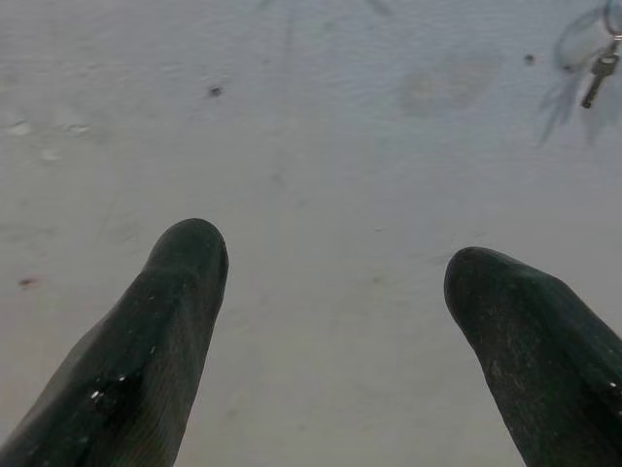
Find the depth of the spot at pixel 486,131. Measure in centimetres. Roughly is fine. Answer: roughly 33 cm
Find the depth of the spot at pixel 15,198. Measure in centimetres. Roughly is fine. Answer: roughly 32 cm
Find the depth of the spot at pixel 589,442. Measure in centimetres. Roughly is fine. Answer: roughly 6 cm
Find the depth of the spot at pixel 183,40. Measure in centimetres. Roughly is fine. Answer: roughly 27 cm
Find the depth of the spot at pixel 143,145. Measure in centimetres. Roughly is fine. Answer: roughly 30 cm
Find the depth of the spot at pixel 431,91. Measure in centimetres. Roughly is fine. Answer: roughly 31 cm
